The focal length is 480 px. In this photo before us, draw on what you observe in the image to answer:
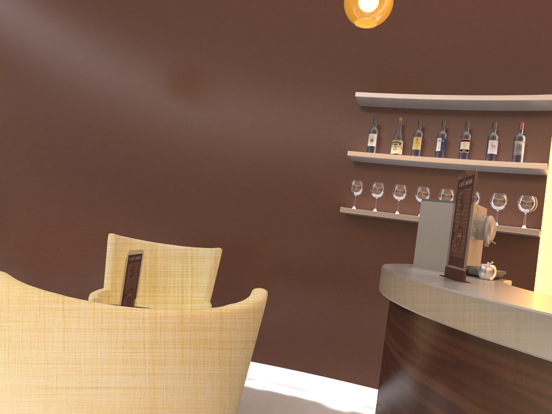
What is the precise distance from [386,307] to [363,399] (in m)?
0.72

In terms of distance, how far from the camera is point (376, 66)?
378 cm

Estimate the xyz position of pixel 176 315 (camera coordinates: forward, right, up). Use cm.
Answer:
(108, -22, -24)

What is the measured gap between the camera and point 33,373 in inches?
40.4

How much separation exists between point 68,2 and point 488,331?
165 inches

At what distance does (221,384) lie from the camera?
1202 mm

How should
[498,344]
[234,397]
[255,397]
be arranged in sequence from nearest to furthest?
[498,344], [234,397], [255,397]

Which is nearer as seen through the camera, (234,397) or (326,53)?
(234,397)

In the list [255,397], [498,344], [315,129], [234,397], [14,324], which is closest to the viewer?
[14,324]

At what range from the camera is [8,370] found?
104 centimetres

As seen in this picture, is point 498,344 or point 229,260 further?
point 229,260

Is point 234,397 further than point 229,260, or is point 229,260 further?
point 229,260

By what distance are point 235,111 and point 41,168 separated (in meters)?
1.69

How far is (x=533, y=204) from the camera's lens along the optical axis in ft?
10.2

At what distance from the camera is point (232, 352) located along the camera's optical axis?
1.21 m

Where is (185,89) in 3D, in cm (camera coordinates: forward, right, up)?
(403, -77, 99)

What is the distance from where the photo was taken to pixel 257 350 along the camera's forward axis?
12.6ft

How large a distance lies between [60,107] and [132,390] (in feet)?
11.6

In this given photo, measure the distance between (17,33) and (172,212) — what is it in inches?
78.2

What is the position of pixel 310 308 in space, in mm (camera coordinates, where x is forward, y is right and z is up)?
(3775, 270, -802)

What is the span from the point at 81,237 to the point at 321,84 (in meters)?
2.35

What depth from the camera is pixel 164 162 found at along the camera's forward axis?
401cm

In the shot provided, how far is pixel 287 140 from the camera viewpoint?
391 cm
